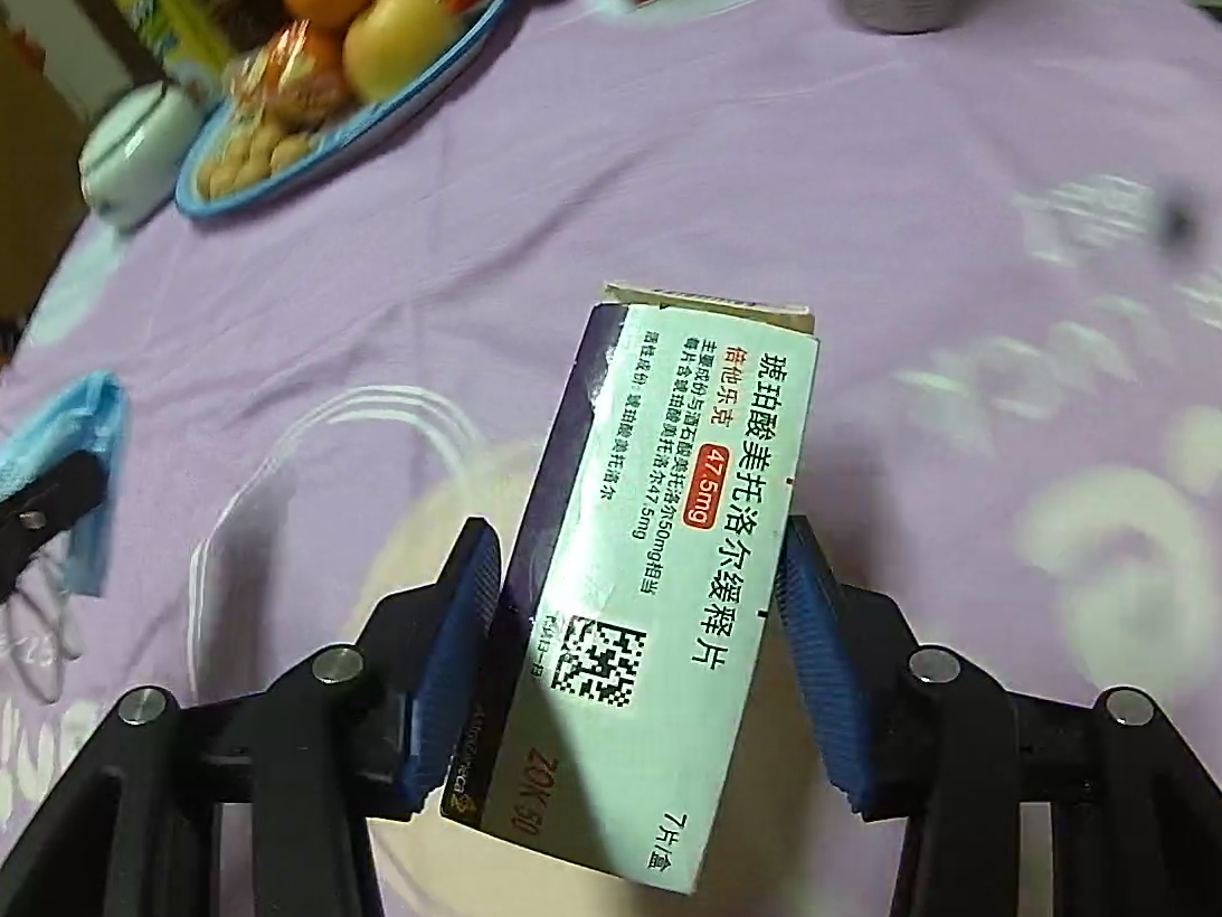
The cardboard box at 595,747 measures 4.1 cm across.
